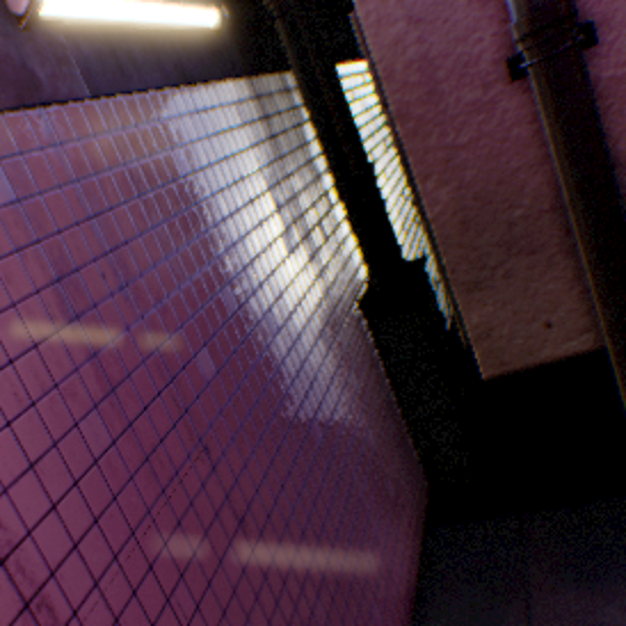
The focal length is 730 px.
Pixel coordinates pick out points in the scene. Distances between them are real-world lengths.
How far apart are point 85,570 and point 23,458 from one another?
390mm

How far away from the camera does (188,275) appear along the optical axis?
334 centimetres

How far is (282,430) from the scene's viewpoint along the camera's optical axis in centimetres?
380

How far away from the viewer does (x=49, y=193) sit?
2492 millimetres

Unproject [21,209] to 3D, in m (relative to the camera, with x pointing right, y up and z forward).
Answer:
(-0.94, 0.33, 2.31)

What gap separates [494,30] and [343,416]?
2.29 metres

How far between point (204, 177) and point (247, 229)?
1.56 ft

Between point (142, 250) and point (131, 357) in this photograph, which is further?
point (142, 250)

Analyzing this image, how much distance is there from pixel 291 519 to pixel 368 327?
252 centimetres

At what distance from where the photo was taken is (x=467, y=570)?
5.22 meters

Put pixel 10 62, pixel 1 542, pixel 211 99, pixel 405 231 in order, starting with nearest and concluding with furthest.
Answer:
pixel 1 542
pixel 10 62
pixel 211 99
pixel 405 231

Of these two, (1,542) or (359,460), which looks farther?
(359,460)

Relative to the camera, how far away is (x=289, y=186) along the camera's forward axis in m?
5.34

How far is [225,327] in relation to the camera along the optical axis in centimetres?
353

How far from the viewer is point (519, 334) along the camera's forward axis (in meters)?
4.22

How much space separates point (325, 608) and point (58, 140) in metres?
2.52

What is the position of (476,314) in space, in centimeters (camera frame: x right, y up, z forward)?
(84, -4, 422)

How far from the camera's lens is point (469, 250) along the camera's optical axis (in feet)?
13.6

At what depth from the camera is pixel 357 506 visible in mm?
4568

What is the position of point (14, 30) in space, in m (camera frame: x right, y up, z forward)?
(-1.06, 0.98, 2.60)

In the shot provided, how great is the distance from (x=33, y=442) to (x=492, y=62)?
289cm

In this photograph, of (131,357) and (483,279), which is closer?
(131,357)

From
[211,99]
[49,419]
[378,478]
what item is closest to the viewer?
[49,419]
